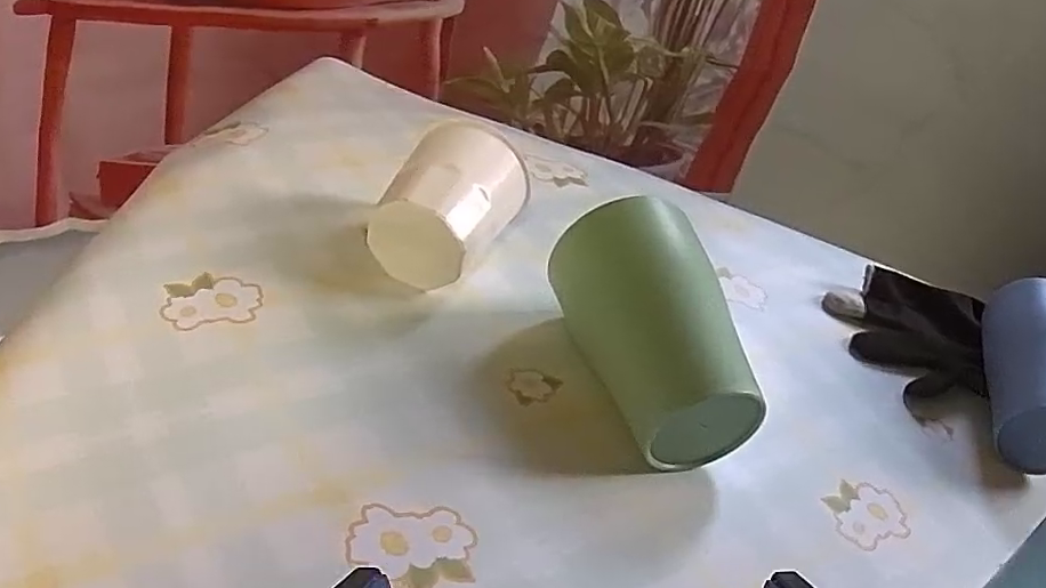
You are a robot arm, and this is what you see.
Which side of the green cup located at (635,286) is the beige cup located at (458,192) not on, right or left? Right
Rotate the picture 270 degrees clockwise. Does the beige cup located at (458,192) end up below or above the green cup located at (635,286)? Below
